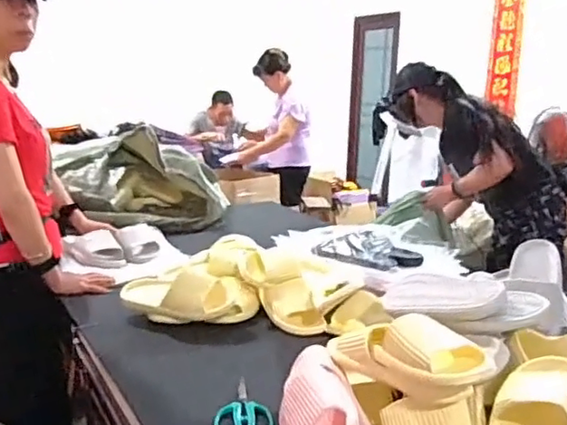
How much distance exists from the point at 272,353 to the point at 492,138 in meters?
1.30

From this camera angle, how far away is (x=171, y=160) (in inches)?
82.04

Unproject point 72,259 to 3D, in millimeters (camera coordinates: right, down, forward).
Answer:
(-552, 126, 1546)

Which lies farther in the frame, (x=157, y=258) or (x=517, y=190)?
(x=517, y=190)

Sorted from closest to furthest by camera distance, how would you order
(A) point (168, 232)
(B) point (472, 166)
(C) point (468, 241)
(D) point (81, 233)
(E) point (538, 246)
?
(E) point (538, 246) → (D) point (81, 233) → (A) point (168, 232) → (B) point (472, 166) → (C) point (468, 241)

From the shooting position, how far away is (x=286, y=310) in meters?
1.20

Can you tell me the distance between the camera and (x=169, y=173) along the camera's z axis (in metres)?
1.98

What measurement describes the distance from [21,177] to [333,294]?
2.311 ft

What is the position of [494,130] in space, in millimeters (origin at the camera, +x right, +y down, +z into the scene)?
(715, -273, 1998)

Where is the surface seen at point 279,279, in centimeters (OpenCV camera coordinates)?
(-0.8, 14.4, 124.4)

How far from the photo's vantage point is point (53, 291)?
132.6cm

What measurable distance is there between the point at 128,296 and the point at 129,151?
100.0cm

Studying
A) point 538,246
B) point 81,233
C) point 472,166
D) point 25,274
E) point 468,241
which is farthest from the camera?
point 468,241

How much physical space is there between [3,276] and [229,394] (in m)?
0.72

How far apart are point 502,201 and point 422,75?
1.849ft

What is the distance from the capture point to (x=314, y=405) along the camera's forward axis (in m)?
0.72

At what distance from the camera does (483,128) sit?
6.575 feet

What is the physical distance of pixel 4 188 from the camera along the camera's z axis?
1.24 meters

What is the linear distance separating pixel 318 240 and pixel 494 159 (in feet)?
2.55

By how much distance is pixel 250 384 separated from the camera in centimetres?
93.8

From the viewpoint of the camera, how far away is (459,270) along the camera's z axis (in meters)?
1.56

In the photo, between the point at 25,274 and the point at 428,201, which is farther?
the point at 428,201

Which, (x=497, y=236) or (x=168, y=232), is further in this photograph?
(x=497, y=236)
